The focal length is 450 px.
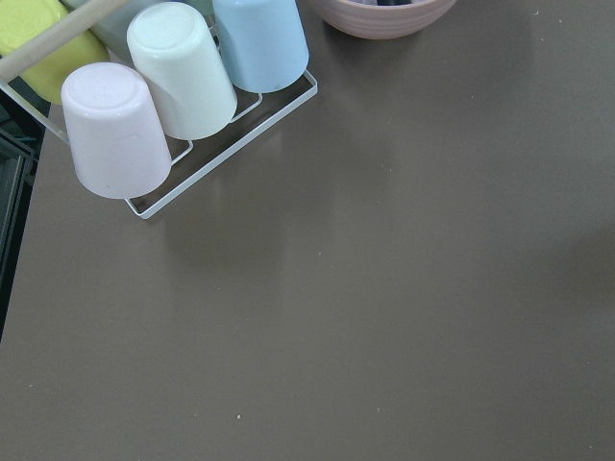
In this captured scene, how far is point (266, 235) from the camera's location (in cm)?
43.9

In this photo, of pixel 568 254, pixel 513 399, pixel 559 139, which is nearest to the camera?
pixel 513 399

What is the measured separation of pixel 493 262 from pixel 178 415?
1.059 feet

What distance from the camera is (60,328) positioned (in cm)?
42.7

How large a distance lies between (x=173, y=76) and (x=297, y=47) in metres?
0.106

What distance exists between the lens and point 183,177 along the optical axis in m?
0.459

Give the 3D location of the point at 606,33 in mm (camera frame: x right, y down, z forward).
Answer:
(321, -215, 476)

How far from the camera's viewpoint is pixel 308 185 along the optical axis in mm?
450

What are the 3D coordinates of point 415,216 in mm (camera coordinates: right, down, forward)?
(105, -16, 437)

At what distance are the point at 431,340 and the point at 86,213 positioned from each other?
36.1 cm

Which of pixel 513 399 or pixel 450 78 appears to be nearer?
pixel 513 399

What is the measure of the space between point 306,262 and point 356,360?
0.102 metres

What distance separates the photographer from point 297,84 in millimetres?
474

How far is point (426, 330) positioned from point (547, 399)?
0.117 m

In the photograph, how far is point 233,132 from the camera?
0.467 metres

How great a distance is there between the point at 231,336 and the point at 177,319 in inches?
2.15

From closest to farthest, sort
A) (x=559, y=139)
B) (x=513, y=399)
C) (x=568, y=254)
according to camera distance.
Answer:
(x=513, y=399) → (x=568, y=254) → (x=559, y=139)

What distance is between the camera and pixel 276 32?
341mm

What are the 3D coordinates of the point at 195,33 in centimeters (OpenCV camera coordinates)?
(-7.9, -14.1, 31.5)

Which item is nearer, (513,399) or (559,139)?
(513,399)

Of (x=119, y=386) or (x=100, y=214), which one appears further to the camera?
(x=100, y=214)

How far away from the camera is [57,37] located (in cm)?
30.5

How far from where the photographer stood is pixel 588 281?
41.4 centimetres
